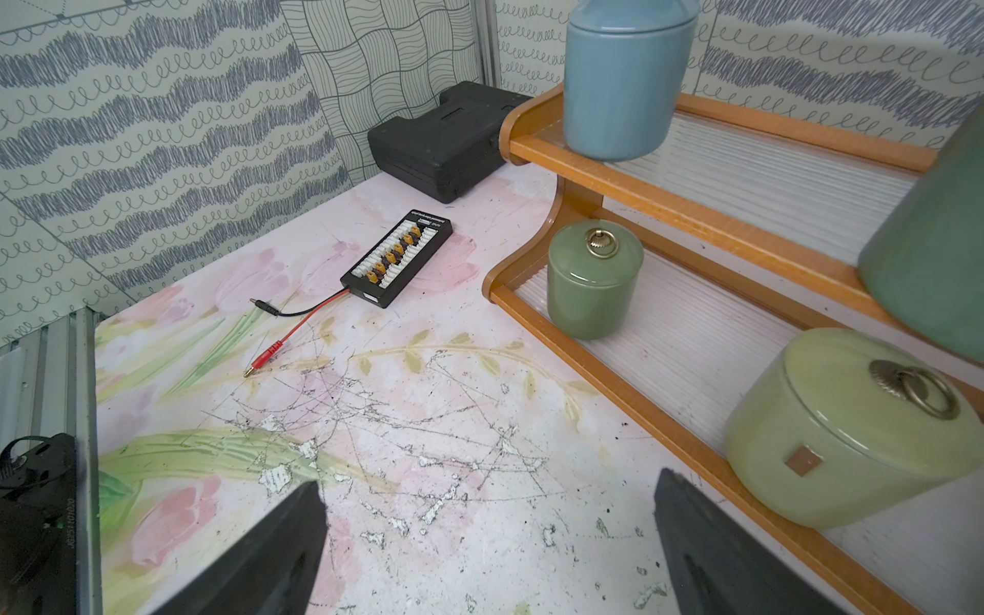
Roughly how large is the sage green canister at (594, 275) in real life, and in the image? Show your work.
Real span ≈ 9.5 cm
Edges: (590, 338), (598, 220)
Apparent span = sqrt((598 - 590)^2 + (338 - 220)^2) = 118 px
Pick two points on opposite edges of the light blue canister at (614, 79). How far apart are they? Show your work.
Real span ≈ 7.1 cm
Edges: (565, 79), (682, 80)
Apparent span = sqrt((682 - 565)^2 + (80 - 79)^2) = 117 px
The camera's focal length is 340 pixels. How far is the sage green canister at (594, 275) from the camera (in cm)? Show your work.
Depth = focal length * real span / apparent span = 340 * 9.5 / 118 = 27.4 cm
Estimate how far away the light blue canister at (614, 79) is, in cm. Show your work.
Depth = focal length * real span / apparent span = 340 * 7.1 / 117 = 20.6 cm
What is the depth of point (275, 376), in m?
0.355
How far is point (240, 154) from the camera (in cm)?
48.9
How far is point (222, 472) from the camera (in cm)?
29.8
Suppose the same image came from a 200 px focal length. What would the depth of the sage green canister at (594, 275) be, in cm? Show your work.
Depth = focal length * real span / apparent span = 200 * 9.5 / 118 = 16.1 cm
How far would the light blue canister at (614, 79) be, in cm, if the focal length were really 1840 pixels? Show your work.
Depth = focal length * real span / apparent span = 1840 * 7.1 / 117 = 111.7 cm
